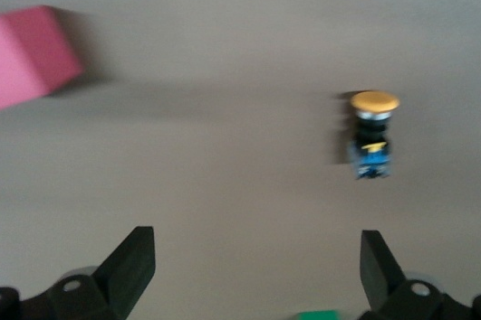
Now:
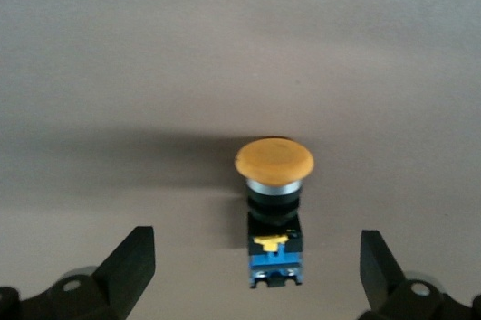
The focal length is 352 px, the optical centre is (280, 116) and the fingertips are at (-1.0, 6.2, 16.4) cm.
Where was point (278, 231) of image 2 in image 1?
[377, 141]
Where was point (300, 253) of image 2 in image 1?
[388, 155]
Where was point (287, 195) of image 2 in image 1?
[382, 120]
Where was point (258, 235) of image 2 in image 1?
[364, 144]
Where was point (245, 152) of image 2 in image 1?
[357, 97]
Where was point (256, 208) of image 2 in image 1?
[364, 128]
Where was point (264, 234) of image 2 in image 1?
[367, 143]
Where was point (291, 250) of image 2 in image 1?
[384, 154]
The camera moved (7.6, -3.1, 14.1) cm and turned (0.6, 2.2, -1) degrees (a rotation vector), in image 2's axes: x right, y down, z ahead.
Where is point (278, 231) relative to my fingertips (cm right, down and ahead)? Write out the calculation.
Same point in image 1: (377, 141)
Lens distortion: small
Corrected for the turn = (377, 141) rotated by (-0.6, -2.2, 1) degrees = (362, 146)
Disparity in y = 146 - 231 = -85 px
Pixels from centre = 146 - 116 = 30 px
Depth = (focal length × move down - pixels from centre × move ahead) / disparity = (352 × (-3.1) - 30 × 14.1) / (-85) = (-1091.2 - 423) / (-85) = -1514.2 / (-85) = 17.8 cm
Right of the camera = (x - centre x) × depth / focal length = (278 - 280) × 17.8 / 352 = -0.1 cm
Down from the camera = (y - centre y) × depth / focal length = (231 - 116) × 17.8 / 352 = 5.8 cm
Offset = (right, down, depth) - fingertips = (-0.1, 5.8, 17.8) - (-1.0, 6.2, 16.4) = (0.9, -0.4, 1.4) cm
Is that point where the fingertips would close? maybe
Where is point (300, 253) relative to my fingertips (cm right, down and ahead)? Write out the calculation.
Same point in image 1: (388, 155)
Lens distortion: small
Corrected for the turn = (388, 155) rotated by (-0.6, -2.2, 1) degrees = (373, 160)
Disparity in y = 160 - 253 = -93 px
Pixels from centre = 160 - 116 = 44 px
Depth = (focal length × move down - pixels from centre × move ahead) / disparity = (352 × (-3.1) - 44 × 14.1) / (-93) = (-1091.2 - 620.4) / (-93) = -1711.6 / (-93) = 18.4 cm
Right of the camera = (x - centre x) × depth / focal length = (300 - 280) × 18.4 / 352 = 1.0 cm
Down from the camera = (y - centre y) × depth / focal length = (253 - 116) × 18.4 / 352 = 7.2 cm
Offset = (right, down, depth) - fingertips = (1.0, 7.2, 18.4) - (-1.0, 6.2, 16.4) = (2.0, 1.0, 2.0) cm
Is that point where the fingertips would close? no
